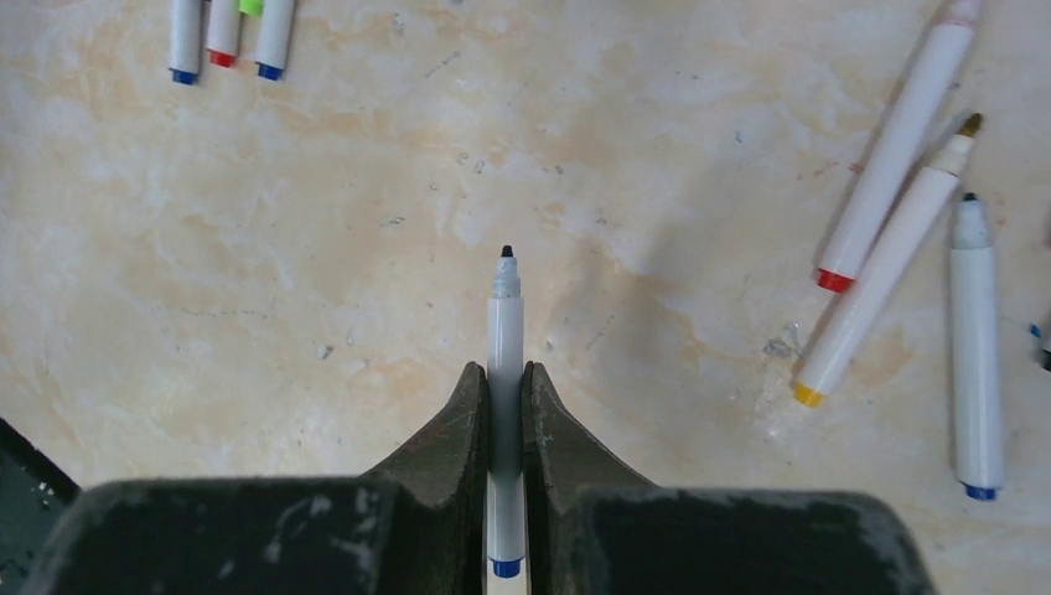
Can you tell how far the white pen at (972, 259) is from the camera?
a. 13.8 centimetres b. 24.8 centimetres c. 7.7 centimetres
a
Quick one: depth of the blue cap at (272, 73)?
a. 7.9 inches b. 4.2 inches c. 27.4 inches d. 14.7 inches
a
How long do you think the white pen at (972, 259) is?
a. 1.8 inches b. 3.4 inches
b
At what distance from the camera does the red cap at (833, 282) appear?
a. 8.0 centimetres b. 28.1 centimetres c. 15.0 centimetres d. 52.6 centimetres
c
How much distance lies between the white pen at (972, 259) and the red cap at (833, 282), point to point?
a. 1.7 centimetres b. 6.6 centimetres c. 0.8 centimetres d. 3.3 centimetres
d
